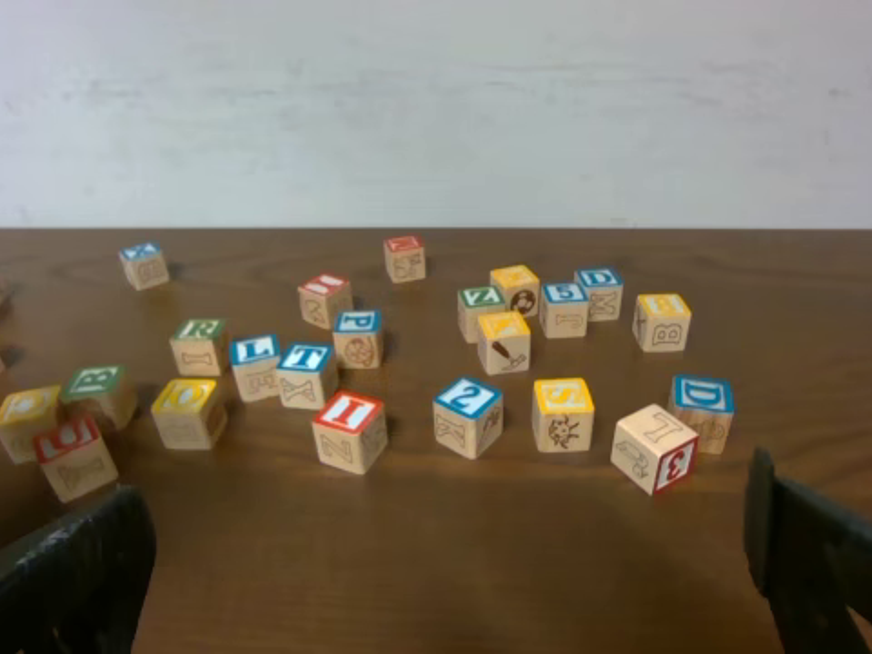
Judging by the image, how wide do you think the yellow-topped cube at (562, 406) is? about 3.2 centimeters
